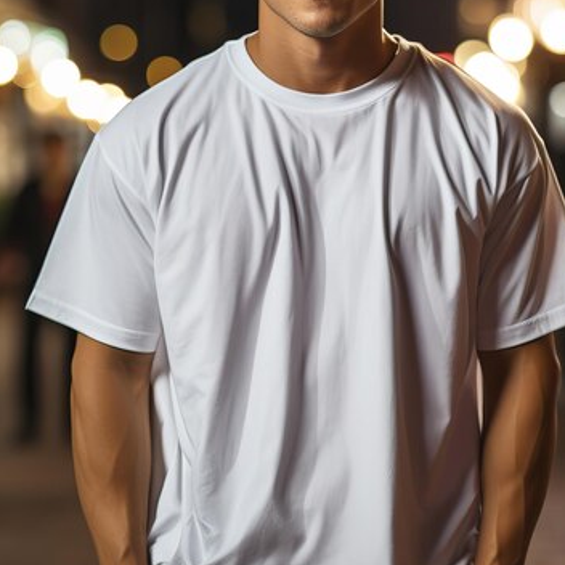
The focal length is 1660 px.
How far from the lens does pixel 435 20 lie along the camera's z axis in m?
65.9

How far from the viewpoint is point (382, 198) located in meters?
2.42

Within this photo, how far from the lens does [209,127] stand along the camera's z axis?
2.47 meters

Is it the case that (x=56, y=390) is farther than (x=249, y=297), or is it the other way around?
(x=56, y=390)

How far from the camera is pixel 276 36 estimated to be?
2.51 meters

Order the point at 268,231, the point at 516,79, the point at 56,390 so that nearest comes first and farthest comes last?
1. the point at 268,231
2. the point at 56,390
3. the point at 516,79

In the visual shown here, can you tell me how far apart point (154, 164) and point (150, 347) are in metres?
0.30

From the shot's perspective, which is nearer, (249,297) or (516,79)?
(249,297)

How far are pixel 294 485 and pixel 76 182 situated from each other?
61 centimetres

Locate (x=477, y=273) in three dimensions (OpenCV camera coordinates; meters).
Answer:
(0.30, -0.01, 2.53)

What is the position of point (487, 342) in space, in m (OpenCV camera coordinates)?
(0.32, 0.09, 2.61)

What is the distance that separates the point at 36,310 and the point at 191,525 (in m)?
0.40

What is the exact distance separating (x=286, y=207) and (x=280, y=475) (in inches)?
15.2

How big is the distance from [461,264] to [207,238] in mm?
375

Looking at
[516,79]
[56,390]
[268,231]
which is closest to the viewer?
[268,231]

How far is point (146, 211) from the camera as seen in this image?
98.2 inches

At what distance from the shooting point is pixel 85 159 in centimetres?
255

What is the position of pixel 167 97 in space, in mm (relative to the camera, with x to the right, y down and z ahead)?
(-174, -281, 2514)

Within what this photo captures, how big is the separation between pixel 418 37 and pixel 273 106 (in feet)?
196

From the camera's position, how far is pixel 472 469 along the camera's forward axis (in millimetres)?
2570

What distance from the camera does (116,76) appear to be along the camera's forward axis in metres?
75.5

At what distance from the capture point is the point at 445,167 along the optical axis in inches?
96.9
